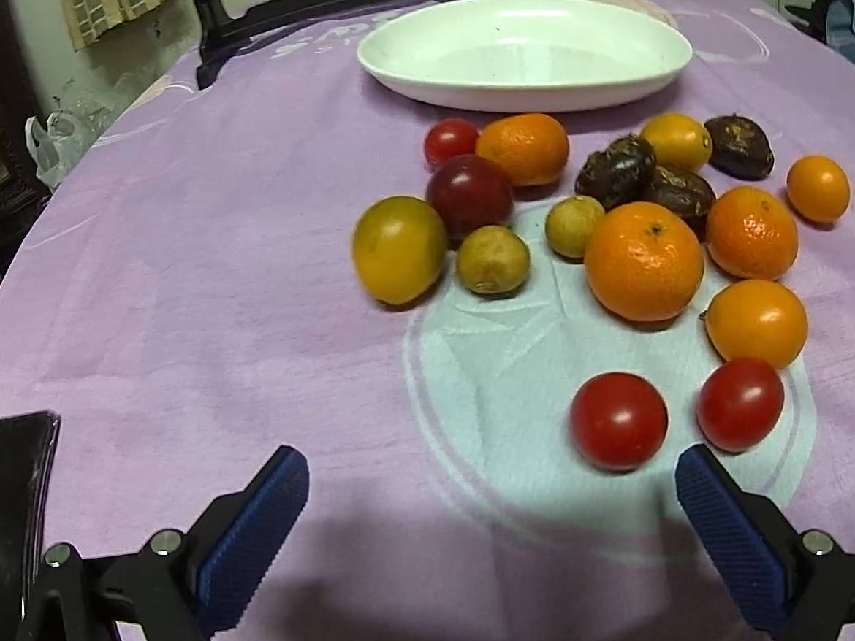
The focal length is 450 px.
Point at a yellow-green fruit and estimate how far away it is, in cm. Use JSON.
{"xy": [400, 249], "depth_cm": 16.0}
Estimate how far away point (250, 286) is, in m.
0.189
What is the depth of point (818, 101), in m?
0.281
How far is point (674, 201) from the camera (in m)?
0.180
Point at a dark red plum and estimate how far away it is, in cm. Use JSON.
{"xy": [470, 196], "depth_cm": 17.7}
